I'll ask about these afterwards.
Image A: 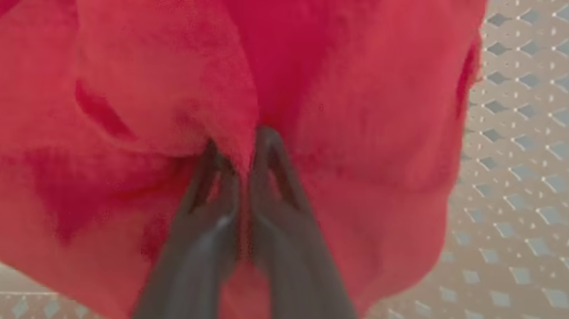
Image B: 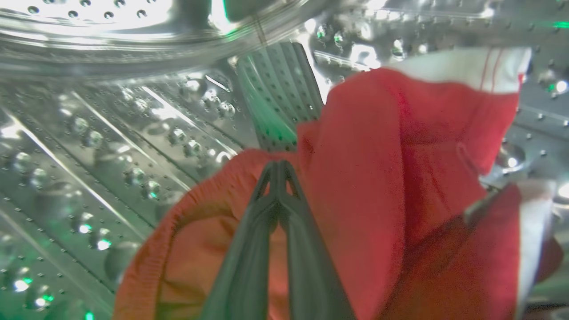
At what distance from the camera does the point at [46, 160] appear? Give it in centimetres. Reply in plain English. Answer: Close to 15.8 cm.
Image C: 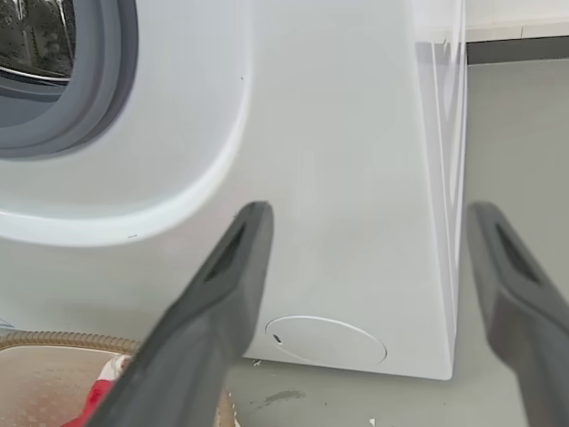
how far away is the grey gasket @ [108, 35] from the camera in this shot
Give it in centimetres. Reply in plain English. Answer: About 27.7 cm.
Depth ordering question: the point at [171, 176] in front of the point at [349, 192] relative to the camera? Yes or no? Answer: no
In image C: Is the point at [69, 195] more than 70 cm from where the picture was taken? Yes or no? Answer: no
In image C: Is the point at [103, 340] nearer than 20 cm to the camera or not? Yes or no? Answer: no
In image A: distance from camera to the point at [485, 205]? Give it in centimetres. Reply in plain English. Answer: Around 21.5 cm.
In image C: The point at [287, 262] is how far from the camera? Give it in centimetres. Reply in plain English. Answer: The point at [287, 262] sits about 37.3 cm away.
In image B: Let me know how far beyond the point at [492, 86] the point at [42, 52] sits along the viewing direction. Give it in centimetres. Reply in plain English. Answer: It's 6.4 cm deeper.
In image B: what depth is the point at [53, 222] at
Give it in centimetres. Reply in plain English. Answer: Somewhere near 14.4 cm.
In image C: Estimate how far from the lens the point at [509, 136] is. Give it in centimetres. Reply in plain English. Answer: Maybe 70.2 cm.
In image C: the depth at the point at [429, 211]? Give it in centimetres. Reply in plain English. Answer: It's roughly 28.9 cm from the lens.
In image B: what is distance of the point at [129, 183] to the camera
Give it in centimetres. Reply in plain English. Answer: 17.1 cm, roughly.
